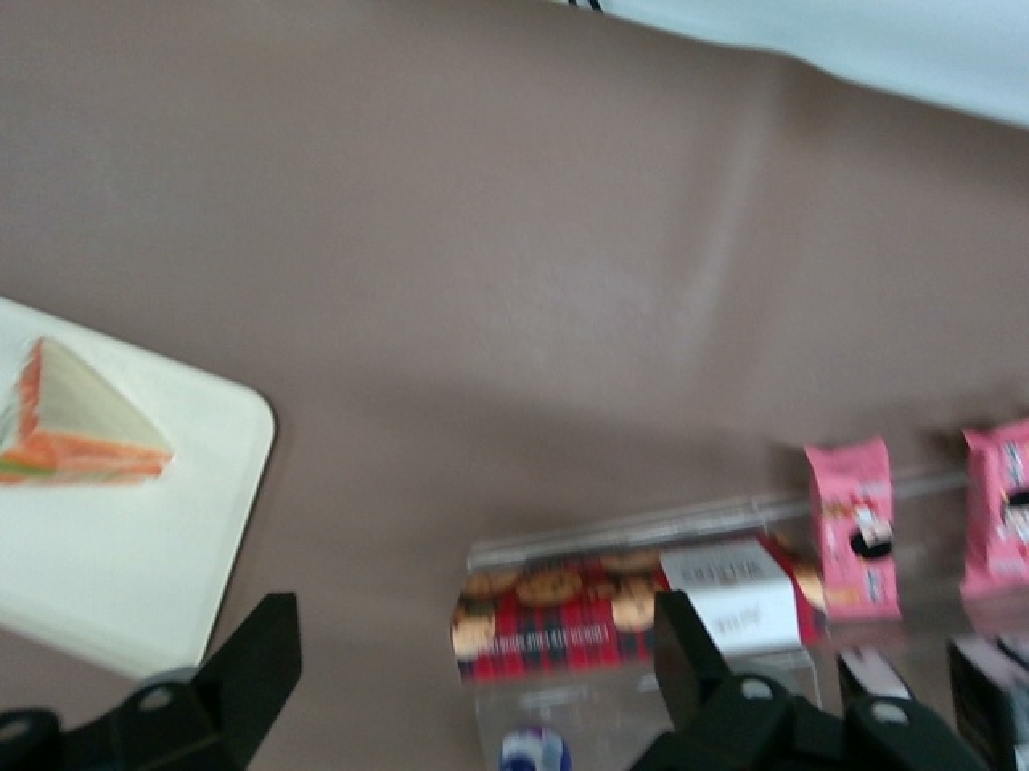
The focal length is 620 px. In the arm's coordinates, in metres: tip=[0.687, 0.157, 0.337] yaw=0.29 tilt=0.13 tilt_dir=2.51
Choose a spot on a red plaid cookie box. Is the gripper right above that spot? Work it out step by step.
Red plaid cookie box: pixel (555, 620)
Where the gripper would land: (545, 439)
Offset right in the image ≈ 0.009 m
Offset up in the image ≈ -0.103 m
Image right, in the arm's axes = (cos(yaw), sin(yaw)) = (cos(0.29), sin(0.29)) = (0.958, 0.286)
Image up, in the arm's axes = (-sin(yaw), cos(yaw)) = (-0.286, 0.958)
Move = offset right × image right + offset up × image up = 0.009 × (0.958, 0.286) + (-0.103) × (-0.286, 0.958) = (0.038, -0.096) m
Goal = tip + move = (0.687, 0.157) + (0.038, -0.096) = (0.725, 0.061) m
Length of the move = √(0.038² + (-0.096)²) = 0.103 m
Lined up (within 0.02 m)? 0.103 ≥ 0.02, so no
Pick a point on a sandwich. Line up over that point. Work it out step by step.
Sandwich: pixel (81, 428)
Where the gripper would land: (545, 439)
Offset right in the image ≈ -0.345 m
Offset up in the image ≈ 0.019 m
Image right, in the arm's axes = (cos(yaw), sin(yaw)) = (cos(0.29), sin(0.29)) = (0.958, 0.286)
Image up, in the arm's axes = (-sin(yaw), cos(yaw)) = (-0.286, 0.958)
Move = offset right × image right + offset up × image up = -0.345 × (0.958, 0.286) + 0.019 × (-0.286, 0.958) = (-0.336, -0.080) m
Goal = tip + move = (0.687, 0.157) + (-0.336, -0.080) = (0.351, 0.077) m
Length of the move = √((-0.336)² + (-0.080)²) = 0.345 m
Lined up before moving (within 0.02 m)? 0.345 ≥ 0.02, so no
